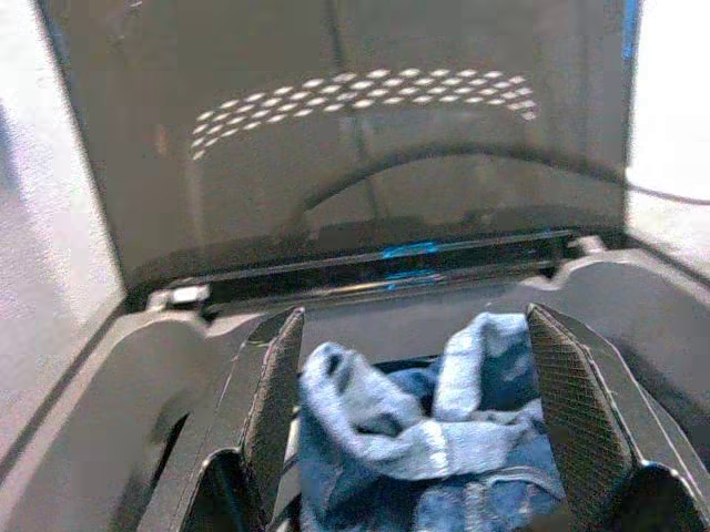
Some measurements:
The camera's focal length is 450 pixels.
Depth check: which is nearer the camera, the spot at pixel (62, 327) or the spot at pixel (566, 277)?
the spot at pixel (566, 277)
Estimate the real-world distance between the spot at pixel (251, 486) and the spot at pixel (497, 150).
36.4 cm
How much distance separates the camera from the spot at pixel (64, 51)?
33.2 cm
Compute the depth of the spot at pixel (333, 242) in camera coordinates.
40.5 cm
Which one is more in the foreground, the spot at pixel (251, 486) or the spot at pixel (497, 150)?
the spot at pixel (251, 486)
Could you check if the spot at pixel (140, 157) is closer to the camera than 20 cm?
nope
So how far is the spot at pixel (140, 157) from the spot at pixel (333, 242)?
17.2 cm
